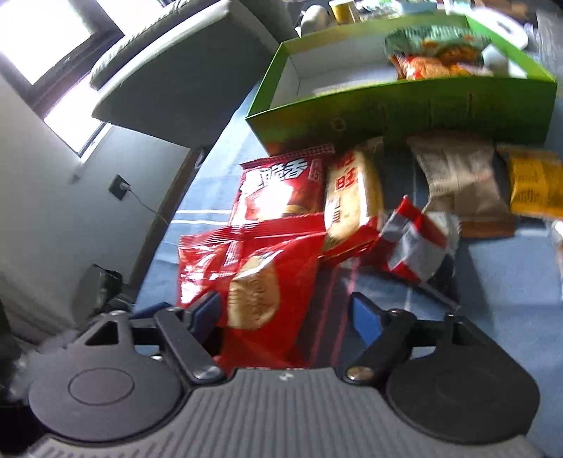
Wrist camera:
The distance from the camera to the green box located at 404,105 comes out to 160 mm.
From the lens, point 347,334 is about 148 mm away.
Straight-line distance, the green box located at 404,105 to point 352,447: 197 mm.
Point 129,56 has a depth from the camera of 452 mm.
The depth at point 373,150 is 182 mm.
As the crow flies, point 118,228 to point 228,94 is 733 mm.
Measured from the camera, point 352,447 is 34 mm away.
